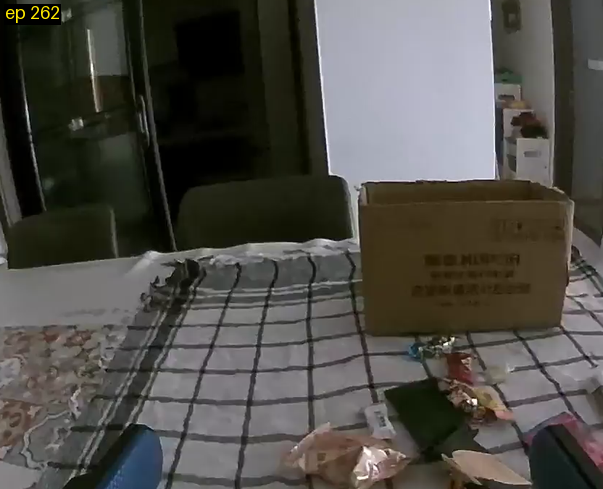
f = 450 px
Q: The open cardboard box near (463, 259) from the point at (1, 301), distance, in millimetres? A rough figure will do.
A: 869 millimeters
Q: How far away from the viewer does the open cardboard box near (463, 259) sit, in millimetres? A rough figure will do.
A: 435 millimeters
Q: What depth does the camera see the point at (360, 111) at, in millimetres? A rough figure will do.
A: 1461 millimeters
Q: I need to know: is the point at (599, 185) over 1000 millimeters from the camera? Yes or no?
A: yes
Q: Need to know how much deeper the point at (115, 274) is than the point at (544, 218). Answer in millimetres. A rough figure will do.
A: 407 millimeters
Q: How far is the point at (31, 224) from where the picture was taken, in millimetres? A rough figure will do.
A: 972 millimeters
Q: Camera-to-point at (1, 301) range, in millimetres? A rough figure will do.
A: 773 millimeters
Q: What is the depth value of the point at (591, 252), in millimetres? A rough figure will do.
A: 2388 millimeters
